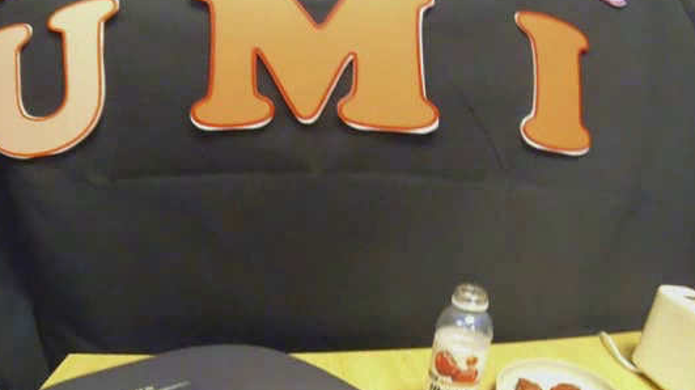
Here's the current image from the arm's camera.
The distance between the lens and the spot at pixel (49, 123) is 21.4 in.
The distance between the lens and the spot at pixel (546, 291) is 26.7 in.
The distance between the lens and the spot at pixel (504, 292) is 26.2 in.
